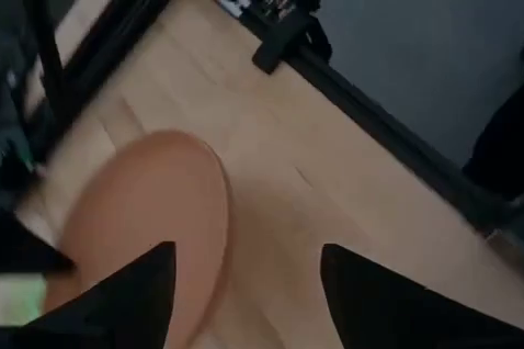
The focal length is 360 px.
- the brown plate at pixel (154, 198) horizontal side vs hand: left
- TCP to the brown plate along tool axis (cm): 16.0
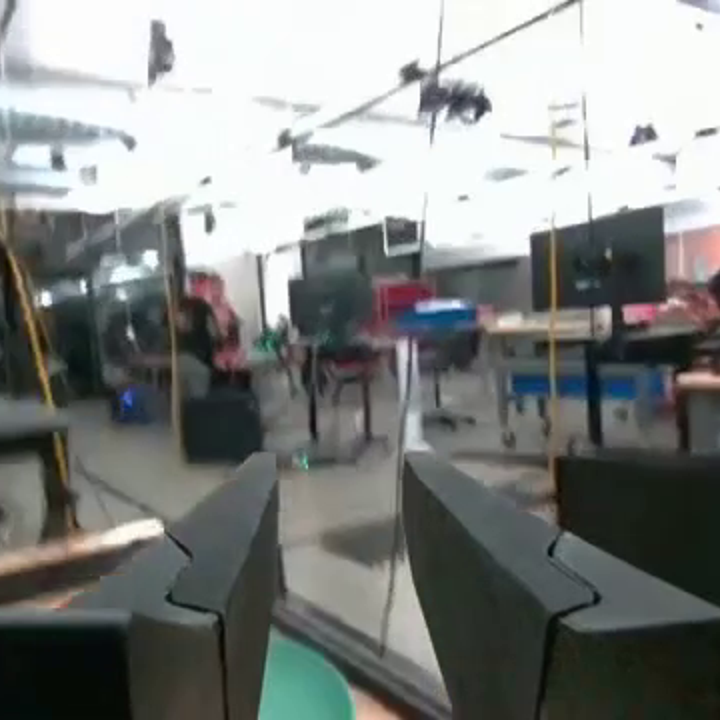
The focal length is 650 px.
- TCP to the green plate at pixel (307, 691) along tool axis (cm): 26.2
